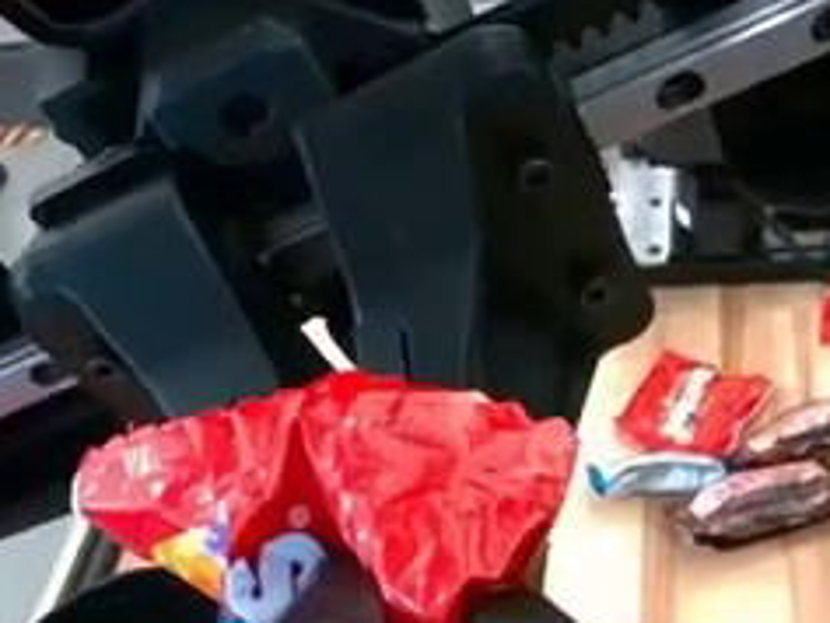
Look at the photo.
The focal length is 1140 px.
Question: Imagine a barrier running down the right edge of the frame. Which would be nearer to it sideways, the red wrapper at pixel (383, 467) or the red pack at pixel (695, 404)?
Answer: The red pack.

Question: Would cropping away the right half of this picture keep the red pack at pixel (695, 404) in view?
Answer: No.

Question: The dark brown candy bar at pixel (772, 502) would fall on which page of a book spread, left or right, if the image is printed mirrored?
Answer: Left.

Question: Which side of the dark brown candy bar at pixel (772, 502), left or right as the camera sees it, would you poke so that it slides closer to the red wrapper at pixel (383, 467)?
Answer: Right.

